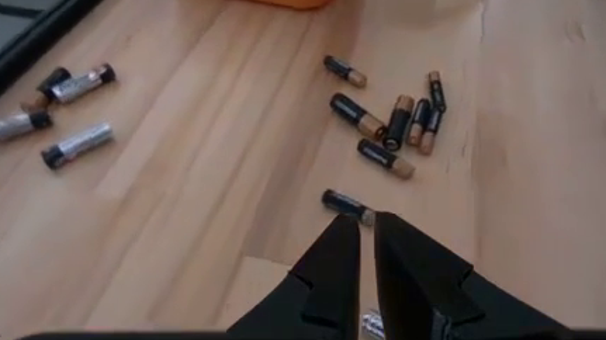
Roughly how far is the surface at (x=284, y=152) from the dark battery located at (x=345, y=203) in the actual scene? Report lengths in millimeters. A rough figure will do. Answer in JSON.
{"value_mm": 66}

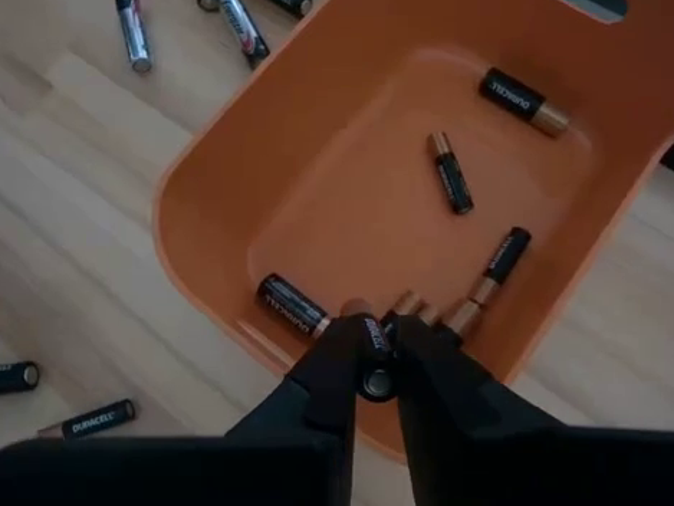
Roughly how far is the surface at (x=656, y=236) from the dark battery located at (x=374, y=377) in the actual scene? Report lengths in millimeters. A rough figure will do. Answer in JSON.
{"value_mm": 209}

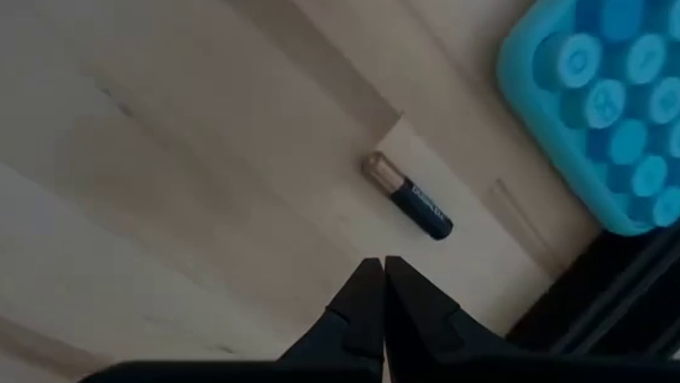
Roughly how far is the surface at (x=349, y=190) from the blue calculator located at (x=623, y=89) in the actual scene? Report lengths in millimeters. A rough figure will do. Answer in JSON.
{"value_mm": 94}

